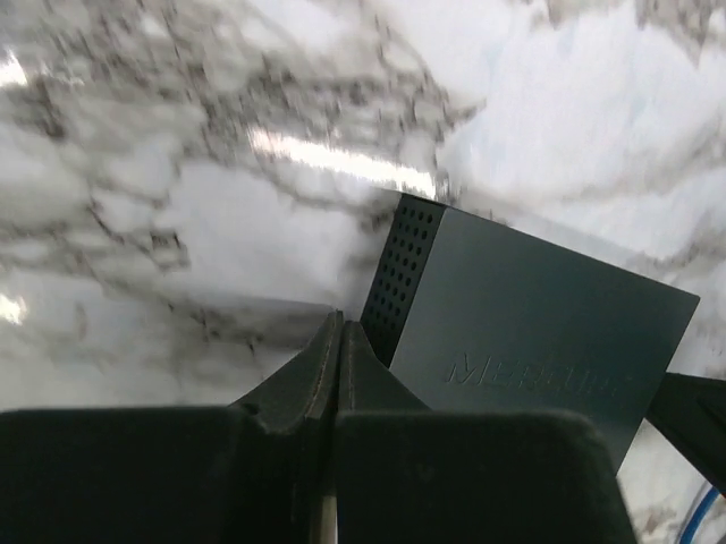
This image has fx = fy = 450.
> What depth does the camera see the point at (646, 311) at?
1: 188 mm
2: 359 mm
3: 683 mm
1
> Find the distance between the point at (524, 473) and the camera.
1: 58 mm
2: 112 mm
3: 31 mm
3
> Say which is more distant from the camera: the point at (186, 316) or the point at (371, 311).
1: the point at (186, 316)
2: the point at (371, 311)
2
